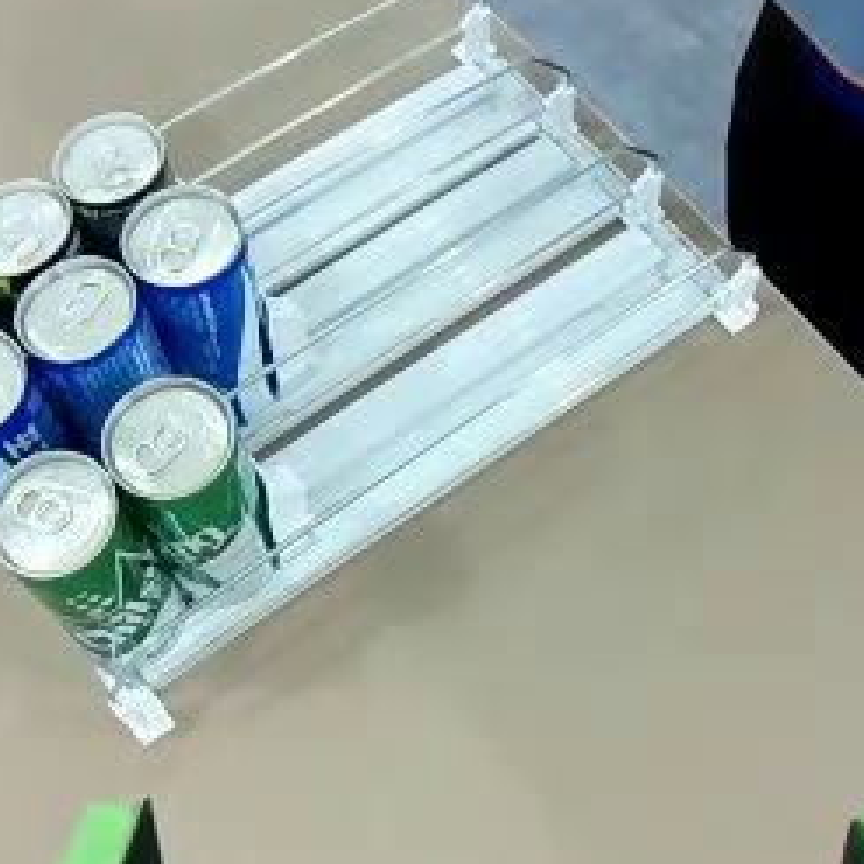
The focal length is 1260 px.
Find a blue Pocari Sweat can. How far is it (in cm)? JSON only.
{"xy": [187, 257], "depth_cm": 50.0}
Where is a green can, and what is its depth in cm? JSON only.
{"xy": [54, 526], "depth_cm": 45.2}
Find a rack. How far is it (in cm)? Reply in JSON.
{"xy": [466, 250], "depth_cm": 66.0}
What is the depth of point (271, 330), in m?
0.637
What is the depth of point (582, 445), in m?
0.620
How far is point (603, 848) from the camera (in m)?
0.541
